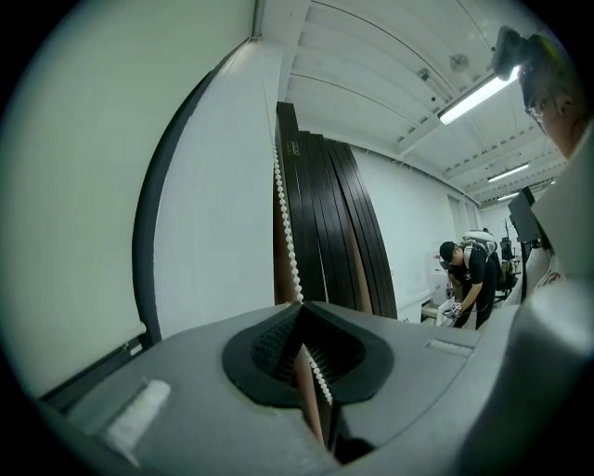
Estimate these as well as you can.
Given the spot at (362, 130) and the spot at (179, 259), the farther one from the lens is the spot at (362, 130).
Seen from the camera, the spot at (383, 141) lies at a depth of 168 centimetres.
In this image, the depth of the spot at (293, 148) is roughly 37 centimetres.
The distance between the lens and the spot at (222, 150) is 28 centimetres.
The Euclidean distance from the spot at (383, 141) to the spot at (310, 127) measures 114 centimetres.
